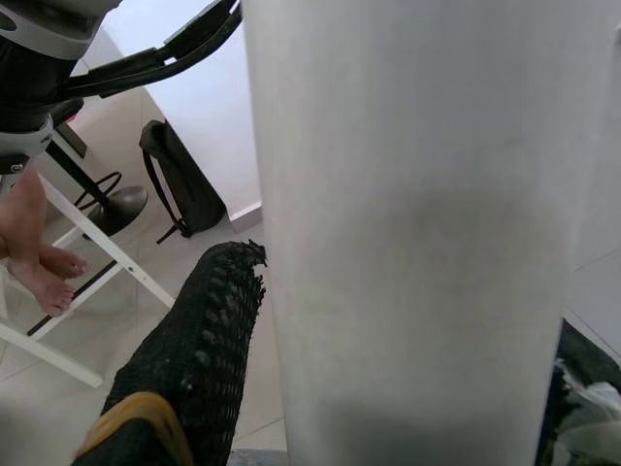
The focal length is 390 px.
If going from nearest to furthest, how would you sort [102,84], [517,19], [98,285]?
1. [517,19]
2. [102,84]
3. [98,285]

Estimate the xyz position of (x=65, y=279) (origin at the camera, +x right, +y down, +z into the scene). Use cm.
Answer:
(-63.6, 13.7, 102.3)

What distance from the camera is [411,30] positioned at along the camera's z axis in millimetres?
53

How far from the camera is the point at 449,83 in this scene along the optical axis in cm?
5.4

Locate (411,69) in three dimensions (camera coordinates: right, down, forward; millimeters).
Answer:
(14, -22, 54)

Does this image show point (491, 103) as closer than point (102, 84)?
Yes

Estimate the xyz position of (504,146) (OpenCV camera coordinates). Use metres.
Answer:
(0.028, -0.011, 0.056)

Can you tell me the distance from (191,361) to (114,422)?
1.4 centimetres

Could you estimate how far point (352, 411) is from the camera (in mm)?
58

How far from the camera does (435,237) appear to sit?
0.058 m

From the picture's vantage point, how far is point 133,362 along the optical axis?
0.062 metres

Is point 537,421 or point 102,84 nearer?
point 537,421

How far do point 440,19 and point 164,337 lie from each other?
6.2 centimetres

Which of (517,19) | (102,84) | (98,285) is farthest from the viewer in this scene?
(98,285)

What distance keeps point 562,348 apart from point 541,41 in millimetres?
47

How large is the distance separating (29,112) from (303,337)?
0.181m

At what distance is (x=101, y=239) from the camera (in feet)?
3.156

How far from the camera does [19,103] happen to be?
0.169 m

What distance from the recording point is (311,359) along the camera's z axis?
6.0 centimetres

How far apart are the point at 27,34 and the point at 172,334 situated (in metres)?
0.144

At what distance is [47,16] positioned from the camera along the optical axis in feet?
0.469

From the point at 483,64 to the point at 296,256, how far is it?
0.038 m
